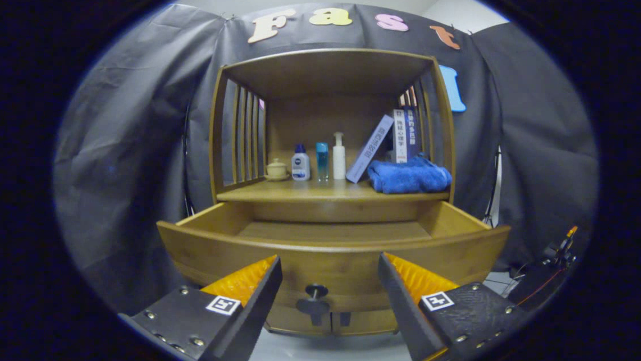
**Question:** Tell me how far into the scene the cabinet seen at (x=331, y=128) sits, measured from the camera. Roughly is fine. Reply in plain English.
**Answer:** Its depth is about 0.70 meters.

**Question:** Tell me the distance from the camera to the spot at pixel (x=346, y=190). Roughly is fine. Reply in plain English.
**Answer:** About 0.45 meters.

**Question:** how about the cup seen at (x=276, y=170), is it farther than 1 meter from the camera
(yes/no)
**Answer:** No.

**Question:** If you measured from the camera, would the spot at pixel (x=200, y=161) or the spot at pixel (x=374, y=195) be closer? Reply in plain English.
**Answer:** It looks like the spot at pixel (x=374, y=195) is nearer.

**Question:** Give the depth of the blue towel seen at (x=408, y=175) relative to the camera. Roughly is fine. Reply in plain English.
**Answer:** Close to 0.36 meters.

**Question:** Does the gap between the lens and the spot at pixel (x=462, y=150) exceed 1 meter? (yes/no)
**Answer:** No.

**Question:** The spot at pixel (x=265, y=120) or the spot at pixel (x=434, y=202): which one is nearer the camera? Reply in plain English.
**Answer:** The spot at pixel (x=434, y=202), by the look of it.

